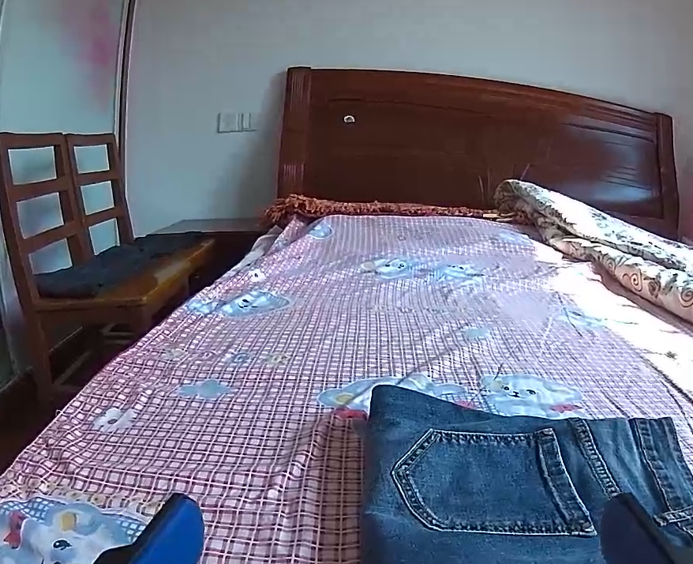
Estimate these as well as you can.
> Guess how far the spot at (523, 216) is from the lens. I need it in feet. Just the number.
5.1
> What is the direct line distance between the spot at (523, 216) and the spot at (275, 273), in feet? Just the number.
3.0
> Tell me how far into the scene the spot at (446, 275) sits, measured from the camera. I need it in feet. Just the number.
3.3
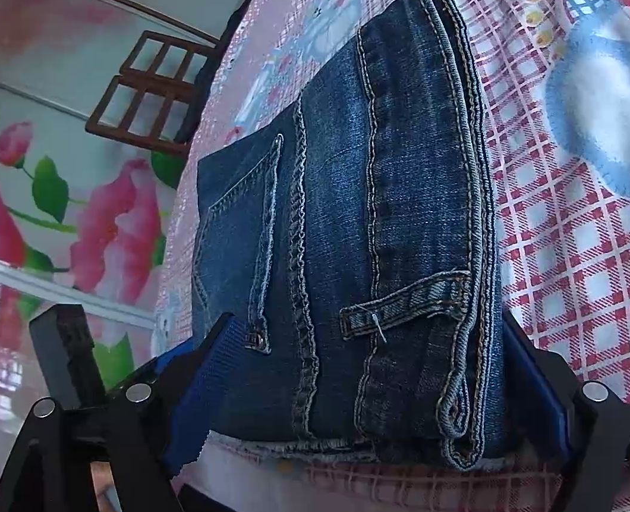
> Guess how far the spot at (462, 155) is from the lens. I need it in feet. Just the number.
0.3
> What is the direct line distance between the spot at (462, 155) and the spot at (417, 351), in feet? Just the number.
0.2
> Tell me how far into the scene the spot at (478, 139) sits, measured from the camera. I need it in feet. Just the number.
0.3
